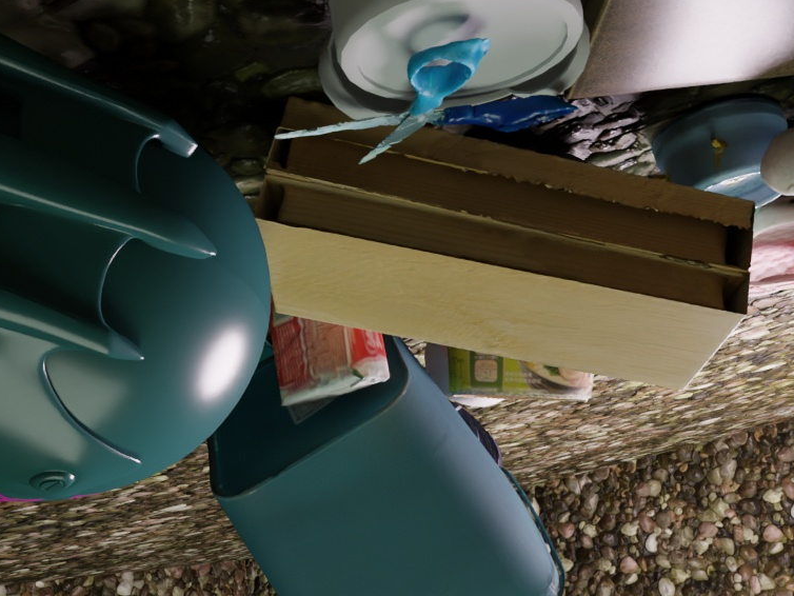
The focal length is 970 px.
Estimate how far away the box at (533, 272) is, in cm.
53.3
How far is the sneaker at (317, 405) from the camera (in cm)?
88.4
